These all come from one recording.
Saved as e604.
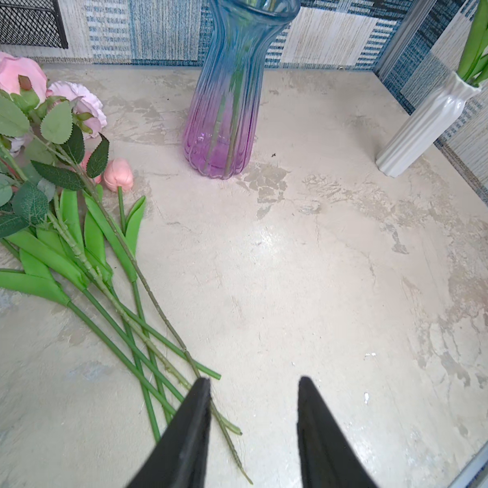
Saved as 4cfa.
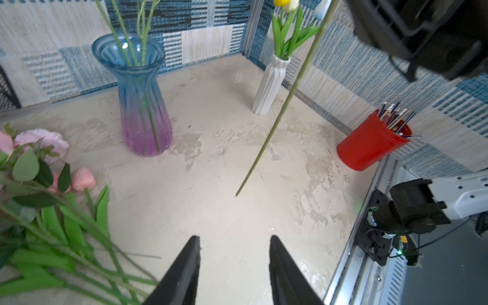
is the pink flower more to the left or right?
Left.
